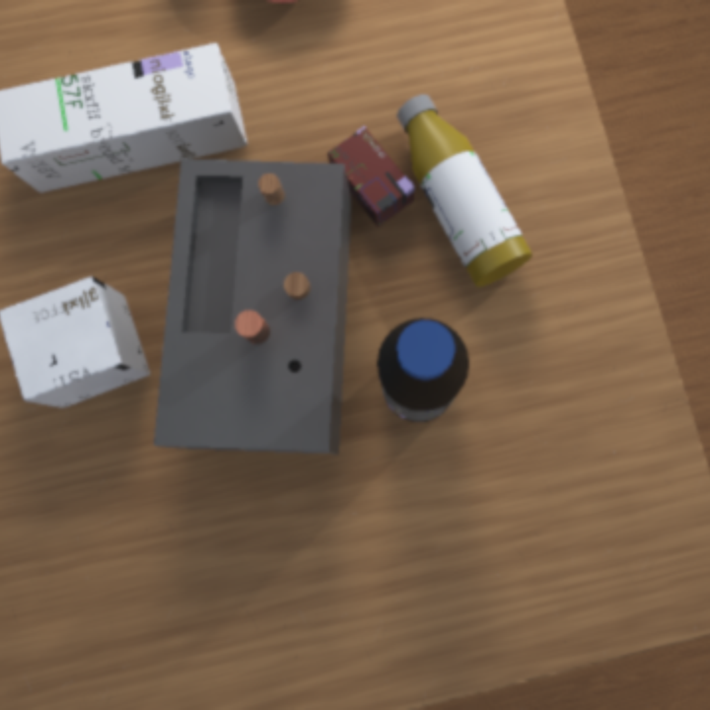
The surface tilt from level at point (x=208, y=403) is 0°.
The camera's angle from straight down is 11°.
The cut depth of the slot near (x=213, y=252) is 0.4 inches.
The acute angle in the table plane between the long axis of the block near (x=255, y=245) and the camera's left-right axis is 87°.
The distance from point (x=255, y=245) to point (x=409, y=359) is 6.7 inches.
